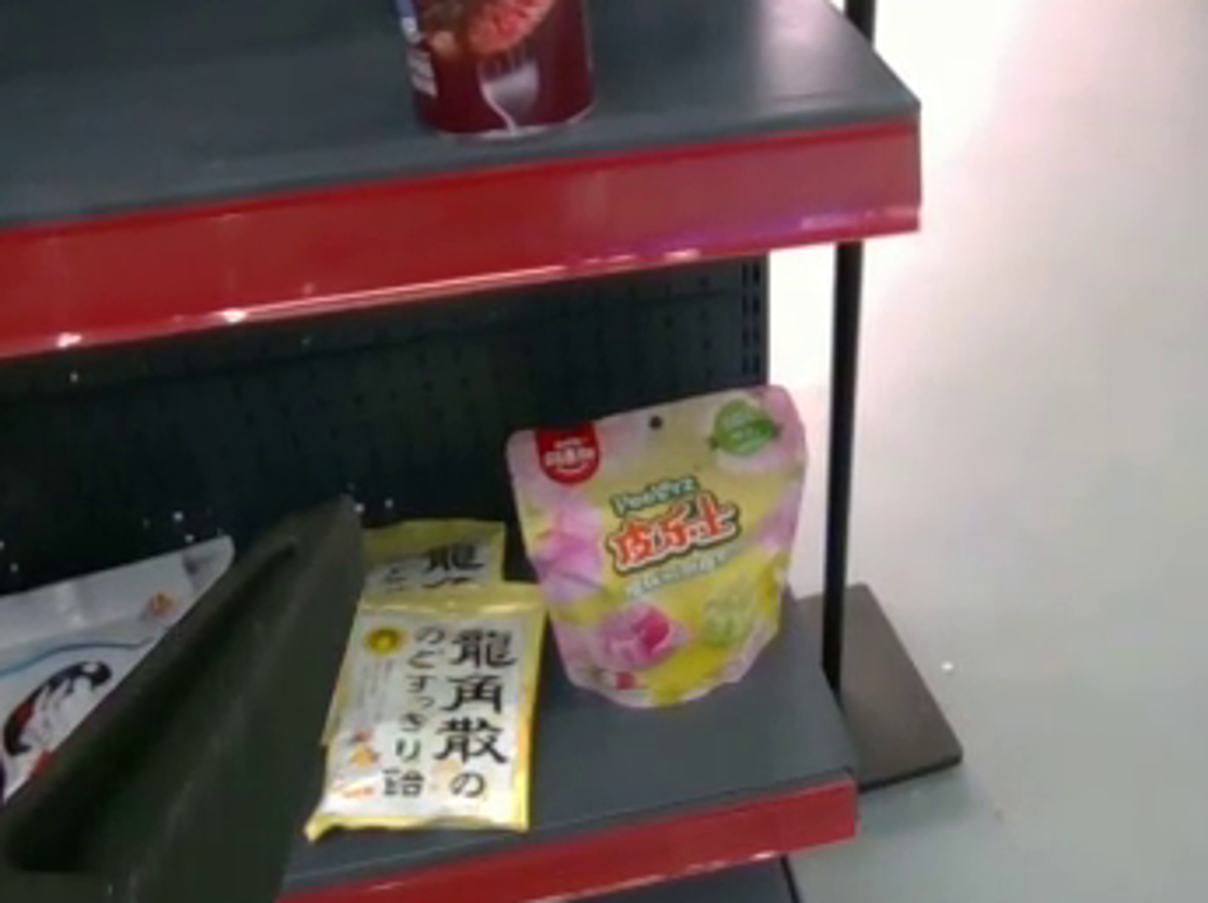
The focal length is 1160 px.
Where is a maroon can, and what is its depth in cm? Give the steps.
Location: (491, 5)
Endpoints: (407, 45), (585, 32)
Size in the image = sqrt((585 - 407)^2 + (45 - 32)^2) = 178 px
Physical size ≈ 5.9 cm
Distance from the camera = focal length * physical size / size in the image = 1160 * 5.9 / 178 = 38.4 cm
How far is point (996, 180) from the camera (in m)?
2.202
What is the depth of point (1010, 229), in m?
2.098
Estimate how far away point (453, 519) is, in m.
0.877
